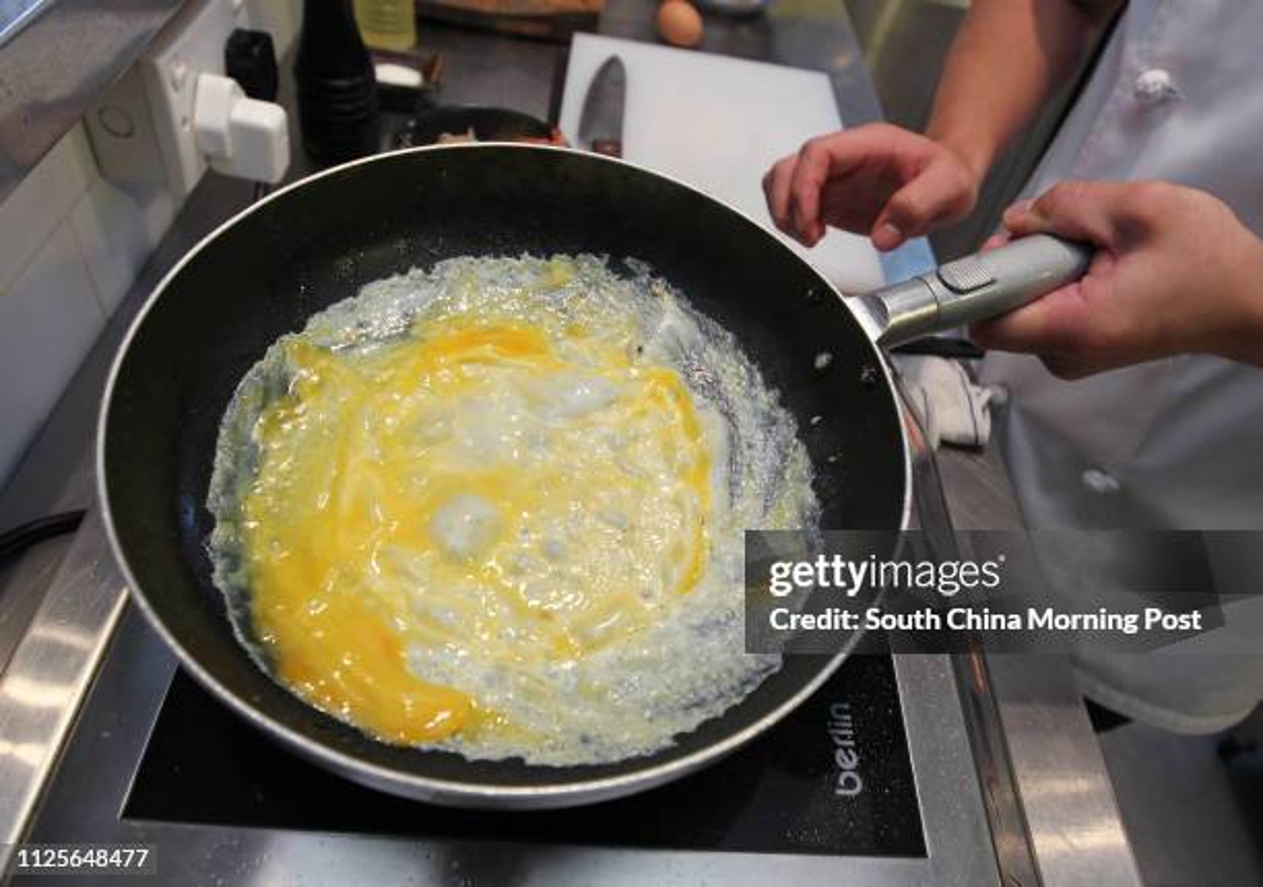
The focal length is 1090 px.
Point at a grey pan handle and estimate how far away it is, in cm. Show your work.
Pixel: (975, 287)
Opposite edges: (873, 320), (1090, 248)
Apparent span = √((1090 - 873)² + (320 - 248)²) = 229 px
True span ≈ 9.1 cm
Distance from the camera = focal length × true span / apparent span = 1090 × 9.1 / 229 = 43.3 cm
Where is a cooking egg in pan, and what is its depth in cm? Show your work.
Pixel: (506, 508)
Opposite edges: (213, 512), (816, 508)
Apparent span = √((816 - 213)² + (512 - 508)²) = 603 px
True span ≈ 23.9 cm
Distance from the camera = focal length × true span / apparent span = 1090 × 23.9 / 603 = 43.2 cm
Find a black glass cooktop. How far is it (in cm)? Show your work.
Pixel: (700, 811)
Opposite edges: (137, 786), (911, 786)
Apparent span = 911 - 137 = 774 px
True span ≈ 27.1 cm
Distance from the camera = focal length × true span / apparent span = 1090 × 27.1 / 774 = 38.2 cm
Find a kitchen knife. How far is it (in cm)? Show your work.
Pixel: (605, 110)
Opposite edges: (599, 153), (613, 56)
Apparent span = √((613 - 599)² + (153 - 56)²) = 98 px
True span ≈ 6.1 cm
Distance from the camera = focal length × true span / apparent span = 1090 × 6.1 / 98 = 67.8 cm
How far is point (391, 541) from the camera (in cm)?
41.6
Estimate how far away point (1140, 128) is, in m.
0.561
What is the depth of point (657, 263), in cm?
50.0
